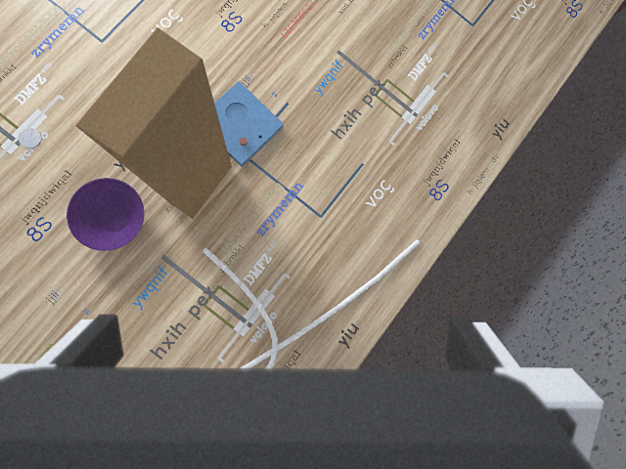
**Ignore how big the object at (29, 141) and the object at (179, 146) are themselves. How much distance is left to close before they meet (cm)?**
16

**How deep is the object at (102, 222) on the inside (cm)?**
3

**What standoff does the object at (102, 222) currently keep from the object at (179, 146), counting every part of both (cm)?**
2

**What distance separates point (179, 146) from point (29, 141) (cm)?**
29

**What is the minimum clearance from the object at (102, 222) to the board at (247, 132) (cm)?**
11

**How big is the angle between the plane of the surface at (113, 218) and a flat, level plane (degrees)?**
0

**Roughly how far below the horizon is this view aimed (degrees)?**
81

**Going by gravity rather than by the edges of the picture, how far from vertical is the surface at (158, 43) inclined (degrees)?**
90

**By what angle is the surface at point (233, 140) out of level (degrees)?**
0

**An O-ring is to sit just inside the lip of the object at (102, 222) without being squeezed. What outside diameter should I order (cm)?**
8

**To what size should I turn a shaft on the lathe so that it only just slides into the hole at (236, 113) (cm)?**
3

